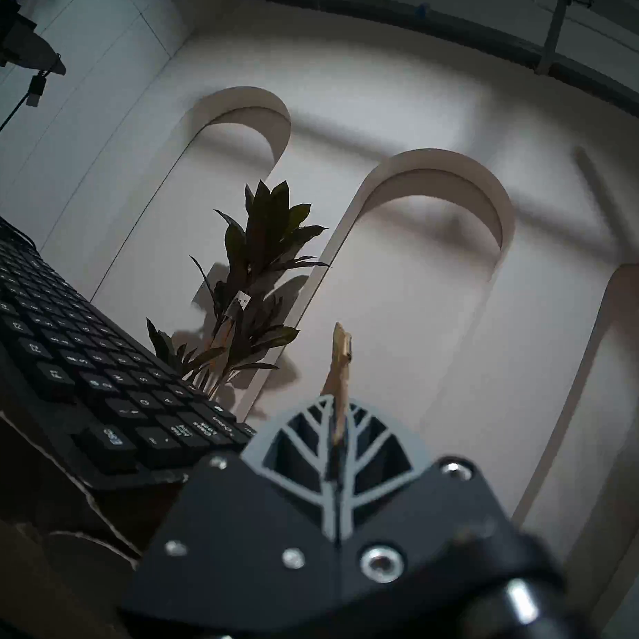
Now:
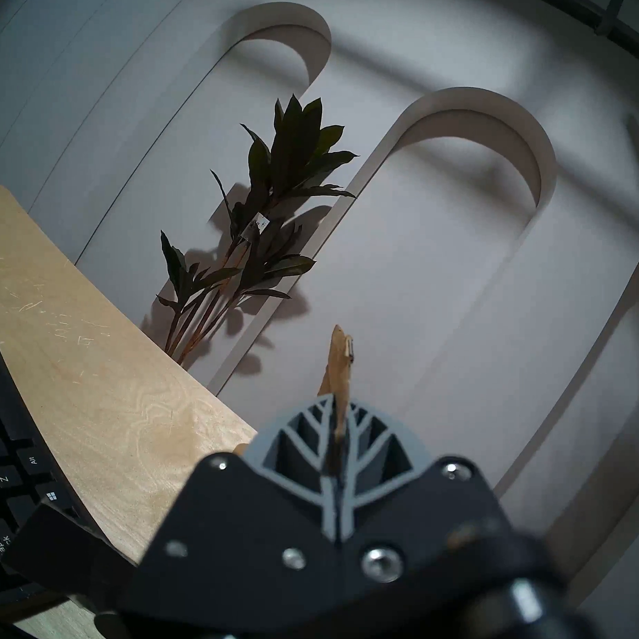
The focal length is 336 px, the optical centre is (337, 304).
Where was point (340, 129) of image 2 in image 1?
[307, 206]
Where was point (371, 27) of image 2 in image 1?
[325, 104]
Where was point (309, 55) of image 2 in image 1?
[271, 135]
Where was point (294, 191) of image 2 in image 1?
[271, 267]
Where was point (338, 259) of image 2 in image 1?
[320, 325]
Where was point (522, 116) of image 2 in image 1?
[475, 168]
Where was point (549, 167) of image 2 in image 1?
[506, 212]
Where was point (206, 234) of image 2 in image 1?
[191, 315]
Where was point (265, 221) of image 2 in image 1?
[247, 298]
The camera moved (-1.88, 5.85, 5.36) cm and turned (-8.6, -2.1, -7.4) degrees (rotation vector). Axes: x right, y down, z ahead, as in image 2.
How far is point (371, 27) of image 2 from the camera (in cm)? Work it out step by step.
Same point in image 1: (325, 104)
Lens distortion: too large to triangulate
Estimated depth ≈ 161.4 cm
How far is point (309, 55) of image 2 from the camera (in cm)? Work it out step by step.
Same point in image 1: (271, 135)
Lens distortion: too large to triangulate
Estimated depth ≈ 186.0 cm
